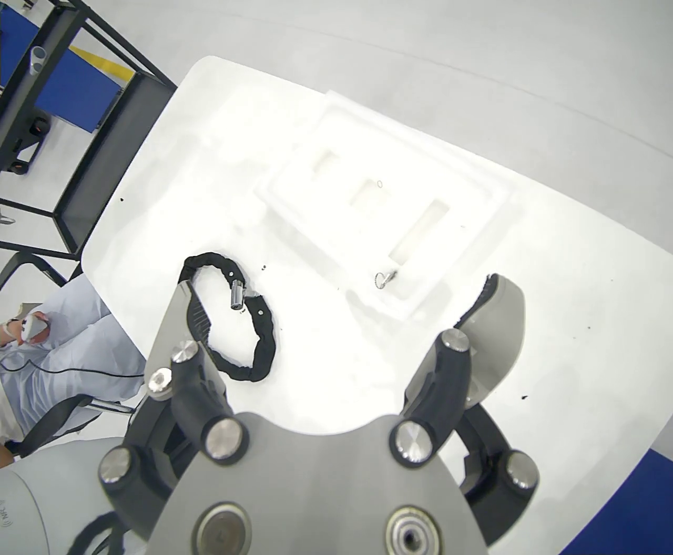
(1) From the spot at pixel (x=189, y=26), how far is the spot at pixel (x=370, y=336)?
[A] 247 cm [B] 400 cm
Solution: A
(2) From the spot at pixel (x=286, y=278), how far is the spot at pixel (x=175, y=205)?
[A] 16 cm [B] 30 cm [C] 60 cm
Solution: B
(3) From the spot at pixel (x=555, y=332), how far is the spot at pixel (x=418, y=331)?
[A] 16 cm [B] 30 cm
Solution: A
